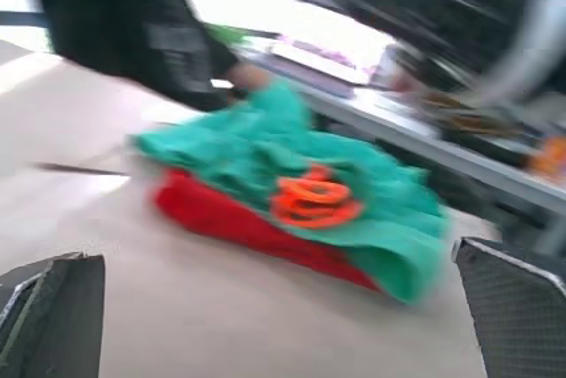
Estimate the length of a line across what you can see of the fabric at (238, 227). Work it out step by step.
Actual span ≈ 14.1 cm
Endpoints: (162, 188), (334, 276)
Span in pixels = √((334 - 162)² + (276 - 188)²) = 193 px
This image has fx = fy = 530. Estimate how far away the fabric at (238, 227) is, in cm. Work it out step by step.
Distance from the camera = focal length · actual span / span in pixels = 530 · 14.1 / 193 = 38.7 cm
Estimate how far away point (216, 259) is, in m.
0.351
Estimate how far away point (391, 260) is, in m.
0.374
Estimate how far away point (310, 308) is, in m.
0.331
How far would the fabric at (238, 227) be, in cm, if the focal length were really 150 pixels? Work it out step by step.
Distance from the camera = focal length · actual span / span in pixels = 150 · 14.1 / 193 = 11.0 cm
